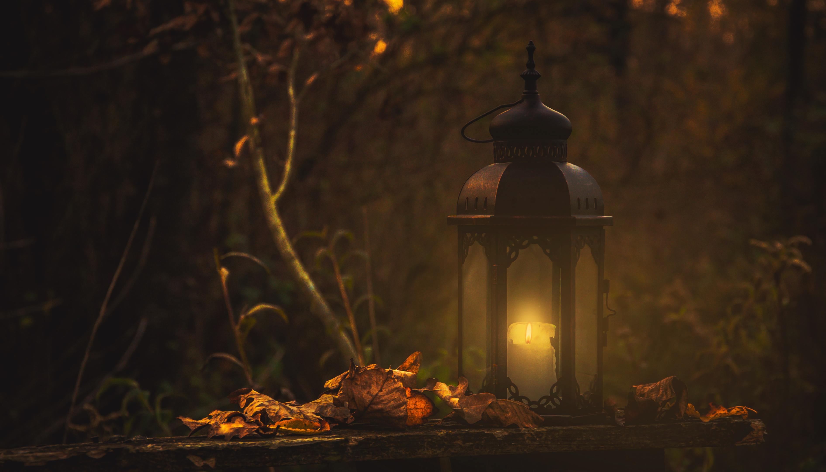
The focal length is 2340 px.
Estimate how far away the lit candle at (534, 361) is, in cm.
334.5
